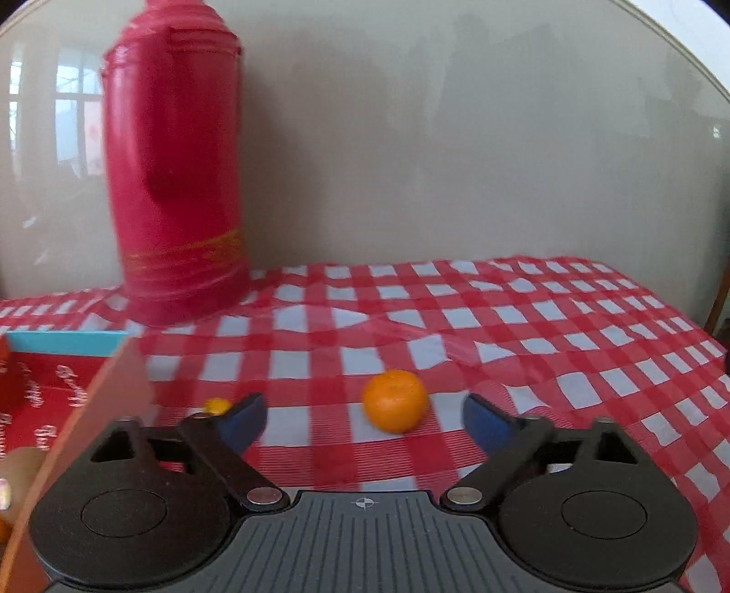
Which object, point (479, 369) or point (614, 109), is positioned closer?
point (479, 369)

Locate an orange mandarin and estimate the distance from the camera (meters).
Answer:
[395,400], 0.189 meters

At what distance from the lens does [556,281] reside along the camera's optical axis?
0.414 meters

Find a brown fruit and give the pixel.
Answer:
(21,465)

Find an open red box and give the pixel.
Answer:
(55, 402)

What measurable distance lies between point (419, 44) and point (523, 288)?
34.2cm

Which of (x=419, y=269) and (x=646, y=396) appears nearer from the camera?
(x=646, y=396)

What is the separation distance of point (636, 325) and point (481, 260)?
251 mm

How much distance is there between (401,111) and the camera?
0.377m

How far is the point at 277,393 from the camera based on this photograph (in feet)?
0.757

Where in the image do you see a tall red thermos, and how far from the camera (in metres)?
(176, 169), 0.237 metres

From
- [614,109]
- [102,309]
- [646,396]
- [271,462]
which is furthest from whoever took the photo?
[614,109]

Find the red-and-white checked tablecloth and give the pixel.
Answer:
[502,329]

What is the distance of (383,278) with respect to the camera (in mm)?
403

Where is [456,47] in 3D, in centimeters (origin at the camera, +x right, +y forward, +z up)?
(12.2, 33.6, 35.6)

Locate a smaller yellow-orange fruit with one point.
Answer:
[216, 405]

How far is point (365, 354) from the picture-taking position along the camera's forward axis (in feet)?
0.895

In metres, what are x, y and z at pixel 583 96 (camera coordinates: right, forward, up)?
(0.350, 0.375, 0.351)

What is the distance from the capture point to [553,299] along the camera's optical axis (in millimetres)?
362

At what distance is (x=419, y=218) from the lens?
44.9 cm

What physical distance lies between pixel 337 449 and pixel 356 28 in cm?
45.4

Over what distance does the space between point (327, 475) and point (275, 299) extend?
0.690 ft

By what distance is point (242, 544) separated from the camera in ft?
0.150
